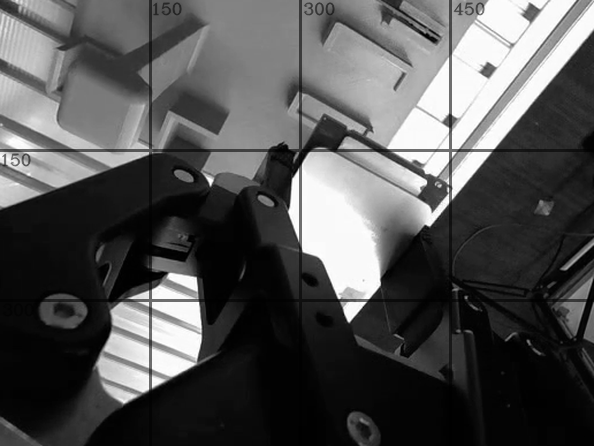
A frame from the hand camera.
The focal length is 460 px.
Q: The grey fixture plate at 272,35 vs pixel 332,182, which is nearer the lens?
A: pixel 332,182
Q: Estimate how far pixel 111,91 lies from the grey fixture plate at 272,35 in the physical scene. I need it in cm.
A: 14.6 centimetres
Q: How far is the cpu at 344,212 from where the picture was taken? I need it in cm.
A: 14.4 centimetres
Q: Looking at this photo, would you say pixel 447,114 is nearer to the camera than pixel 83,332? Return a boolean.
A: false
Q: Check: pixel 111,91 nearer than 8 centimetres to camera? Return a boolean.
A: false
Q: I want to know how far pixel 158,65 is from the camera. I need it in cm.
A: 21.4 centimetres
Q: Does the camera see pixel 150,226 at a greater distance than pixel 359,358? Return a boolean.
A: true
